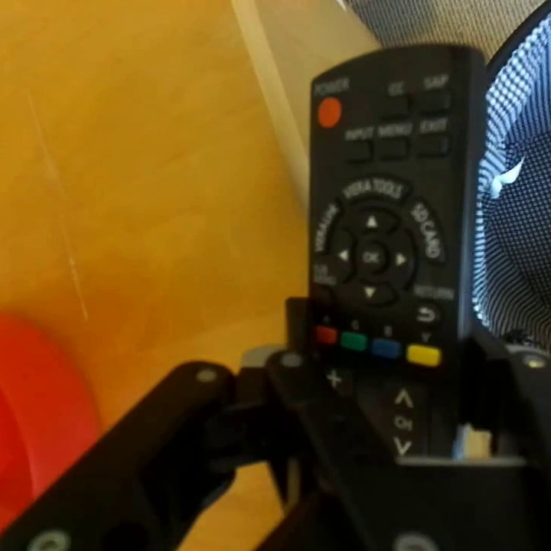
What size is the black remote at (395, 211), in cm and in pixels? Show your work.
Actual size ≈ 7.5 cm
Endpoints: (393, 362), (399, 47)
Size in pixels = √((399 - 393)² + (362 - 47)²) = 315 px
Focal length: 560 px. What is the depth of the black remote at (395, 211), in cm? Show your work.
Depth = focal length · actual size / size in pixels = 560 · 7.5 / 315 = 13.3 cm
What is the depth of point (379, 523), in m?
0.072
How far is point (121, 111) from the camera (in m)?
0.203
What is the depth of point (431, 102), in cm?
12.6
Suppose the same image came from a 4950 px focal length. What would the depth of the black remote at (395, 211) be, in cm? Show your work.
Depth = focal length · actual size / size in pixels = 4950 · 7.5 / 315 = 117.9 cm
